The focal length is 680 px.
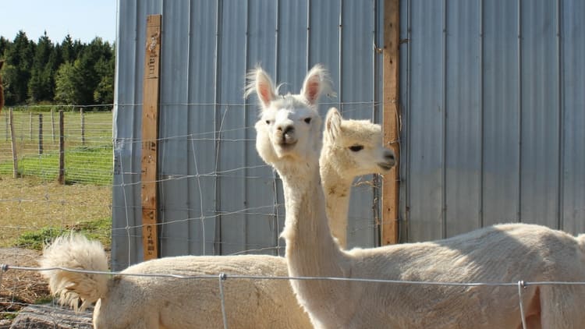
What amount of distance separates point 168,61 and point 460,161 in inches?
115

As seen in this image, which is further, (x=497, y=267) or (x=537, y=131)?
(x=537, y=131)

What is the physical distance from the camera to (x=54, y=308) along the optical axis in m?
6.41

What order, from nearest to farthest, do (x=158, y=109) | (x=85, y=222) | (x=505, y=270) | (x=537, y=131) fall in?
(x=505, y=270) → (x=537, y=131) → (x=158, y=109) → (x=85, y=222)

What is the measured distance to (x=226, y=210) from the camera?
6333mm

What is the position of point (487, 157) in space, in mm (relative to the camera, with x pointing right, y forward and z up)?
(1521, 5452, 55)

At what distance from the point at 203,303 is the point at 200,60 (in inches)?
115

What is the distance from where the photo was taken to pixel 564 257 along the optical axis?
3756mm

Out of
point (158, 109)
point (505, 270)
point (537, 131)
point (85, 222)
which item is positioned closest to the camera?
point (505, 270)

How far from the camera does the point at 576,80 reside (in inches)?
206

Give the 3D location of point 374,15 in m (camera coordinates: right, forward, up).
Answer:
(0.67, 5.79, 1.24)

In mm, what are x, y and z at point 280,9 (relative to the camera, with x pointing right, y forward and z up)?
(-112, 6169, 1385)

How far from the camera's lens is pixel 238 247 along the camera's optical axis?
6.27 meters

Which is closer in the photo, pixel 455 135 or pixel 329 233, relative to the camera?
pixel 329 233

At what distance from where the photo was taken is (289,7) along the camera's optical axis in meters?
6.14

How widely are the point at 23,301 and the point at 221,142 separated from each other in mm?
3287

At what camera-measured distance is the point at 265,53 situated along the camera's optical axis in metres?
6.21

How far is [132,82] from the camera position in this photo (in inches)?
265

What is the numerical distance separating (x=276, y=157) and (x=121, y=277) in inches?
55.0

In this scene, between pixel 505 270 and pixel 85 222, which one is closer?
pixel 505 270

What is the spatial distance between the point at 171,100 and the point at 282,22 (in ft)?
4.36

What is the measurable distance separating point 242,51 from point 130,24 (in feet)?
4.28

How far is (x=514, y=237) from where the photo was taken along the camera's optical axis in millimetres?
3874
